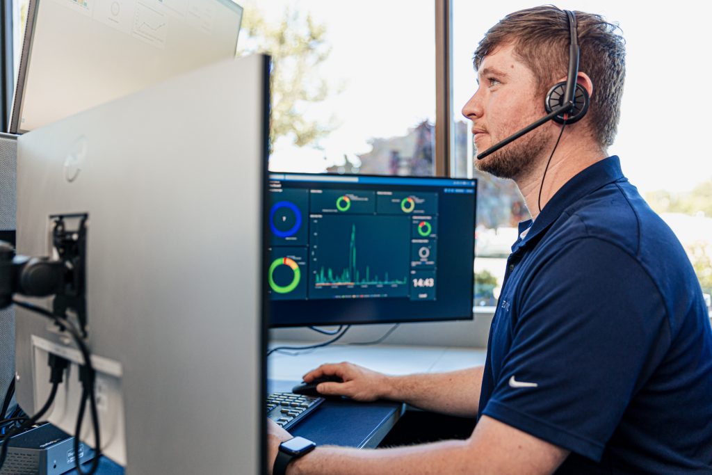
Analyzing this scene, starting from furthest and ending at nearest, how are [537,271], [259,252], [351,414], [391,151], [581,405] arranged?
[391,151], [351,414], [537,271], [581,405], [259,252]

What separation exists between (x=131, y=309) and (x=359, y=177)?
105 cm

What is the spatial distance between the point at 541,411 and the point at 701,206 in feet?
4.62

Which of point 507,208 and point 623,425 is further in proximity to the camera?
point 507,208

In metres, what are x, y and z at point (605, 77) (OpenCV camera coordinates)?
(0.49, -0.31, 1.15)

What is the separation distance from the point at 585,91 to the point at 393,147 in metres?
1.17

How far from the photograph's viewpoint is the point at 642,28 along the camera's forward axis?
73.2 inches

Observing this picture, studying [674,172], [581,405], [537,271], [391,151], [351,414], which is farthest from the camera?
[391,151]

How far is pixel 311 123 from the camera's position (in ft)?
8.21

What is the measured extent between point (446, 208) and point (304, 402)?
67cm

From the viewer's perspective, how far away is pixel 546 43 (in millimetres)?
1142

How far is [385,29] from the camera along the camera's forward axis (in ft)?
7.43

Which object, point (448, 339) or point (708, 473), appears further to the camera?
point (448, 339)

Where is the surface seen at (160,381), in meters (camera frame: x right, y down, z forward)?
(-0.16, 0.12, 0.49)

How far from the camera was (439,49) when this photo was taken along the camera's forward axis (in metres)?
2.05

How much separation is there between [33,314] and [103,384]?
16cm

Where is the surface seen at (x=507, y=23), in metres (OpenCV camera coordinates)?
(0.31, -0.44, 1.20)

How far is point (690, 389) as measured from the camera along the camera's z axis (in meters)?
0.84

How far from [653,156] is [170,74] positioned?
4.79ft

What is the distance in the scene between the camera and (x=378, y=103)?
2.26 m

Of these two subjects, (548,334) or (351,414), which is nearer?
(548,334)

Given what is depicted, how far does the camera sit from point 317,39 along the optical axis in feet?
8.25

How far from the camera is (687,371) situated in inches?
32.8
